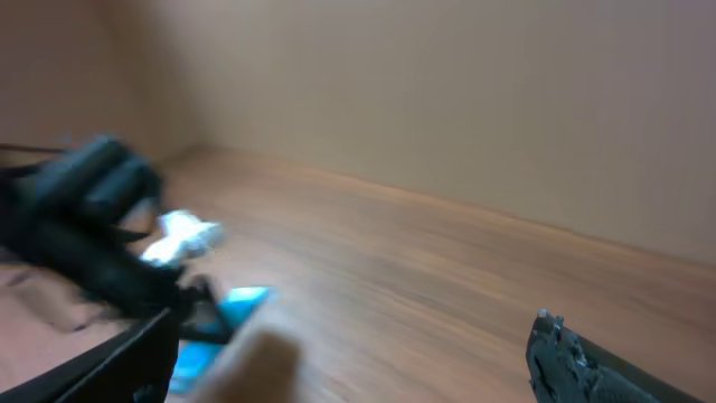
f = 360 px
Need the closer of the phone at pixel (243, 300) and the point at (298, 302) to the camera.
The phone at pixel (243, 300).

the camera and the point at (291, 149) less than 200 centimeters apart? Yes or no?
Yes.

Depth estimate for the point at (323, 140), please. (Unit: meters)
0.776 meters.

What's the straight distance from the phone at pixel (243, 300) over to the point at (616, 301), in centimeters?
44.6 centimeters.

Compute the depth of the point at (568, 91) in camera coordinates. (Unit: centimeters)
45.3 centimeters.

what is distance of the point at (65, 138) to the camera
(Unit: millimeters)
807 millimeters.

